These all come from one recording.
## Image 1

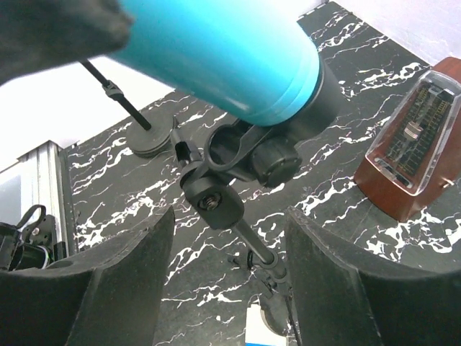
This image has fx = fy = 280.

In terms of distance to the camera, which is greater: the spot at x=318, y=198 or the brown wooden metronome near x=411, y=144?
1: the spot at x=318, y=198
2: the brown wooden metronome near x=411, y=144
1
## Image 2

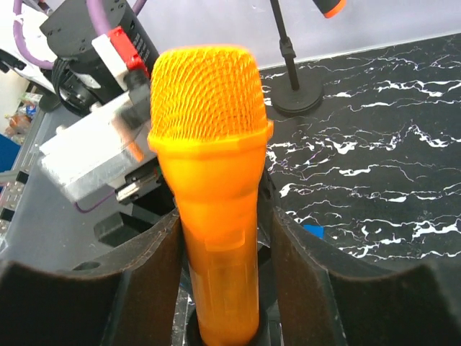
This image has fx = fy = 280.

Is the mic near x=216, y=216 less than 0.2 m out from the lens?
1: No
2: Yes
2
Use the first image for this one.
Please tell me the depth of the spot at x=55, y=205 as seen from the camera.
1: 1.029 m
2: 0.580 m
2
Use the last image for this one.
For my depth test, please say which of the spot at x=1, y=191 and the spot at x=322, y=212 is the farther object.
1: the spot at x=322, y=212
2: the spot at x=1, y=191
2
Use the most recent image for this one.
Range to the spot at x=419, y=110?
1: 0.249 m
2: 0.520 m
2
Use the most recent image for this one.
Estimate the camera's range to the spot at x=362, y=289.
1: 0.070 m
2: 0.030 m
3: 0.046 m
3
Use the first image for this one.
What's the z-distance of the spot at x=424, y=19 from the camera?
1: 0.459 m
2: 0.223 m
1
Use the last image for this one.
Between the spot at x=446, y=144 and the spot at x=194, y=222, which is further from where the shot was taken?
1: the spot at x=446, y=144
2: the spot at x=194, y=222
1
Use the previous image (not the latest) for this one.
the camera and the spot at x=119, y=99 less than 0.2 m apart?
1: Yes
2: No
2
